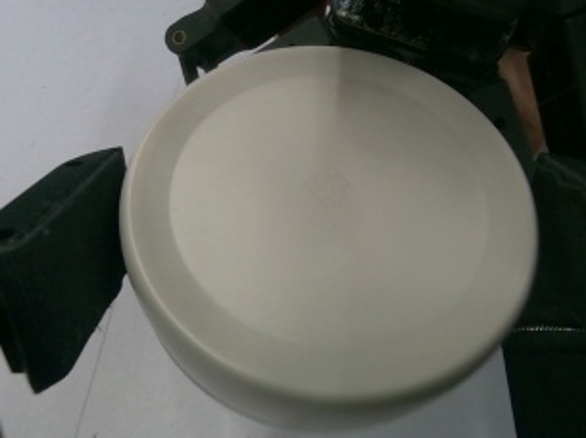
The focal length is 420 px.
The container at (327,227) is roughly 8 cm across.
